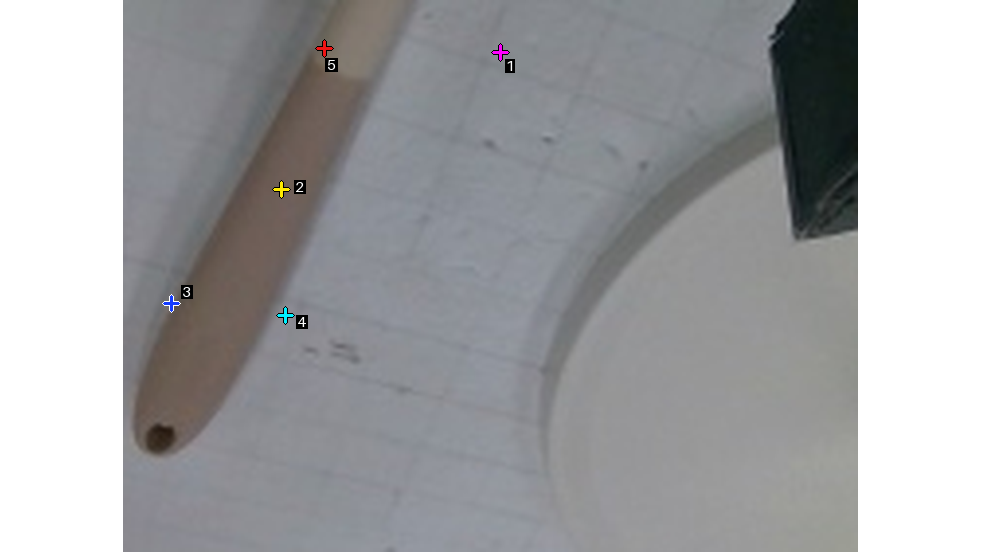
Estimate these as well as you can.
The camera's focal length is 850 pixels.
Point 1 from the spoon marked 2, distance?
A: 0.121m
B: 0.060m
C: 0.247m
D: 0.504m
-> B
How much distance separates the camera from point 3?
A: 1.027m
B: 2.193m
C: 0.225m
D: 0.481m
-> C
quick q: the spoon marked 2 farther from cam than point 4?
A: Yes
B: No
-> B
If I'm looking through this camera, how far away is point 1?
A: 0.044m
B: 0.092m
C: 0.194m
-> C
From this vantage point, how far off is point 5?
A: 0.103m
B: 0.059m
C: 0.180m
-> C
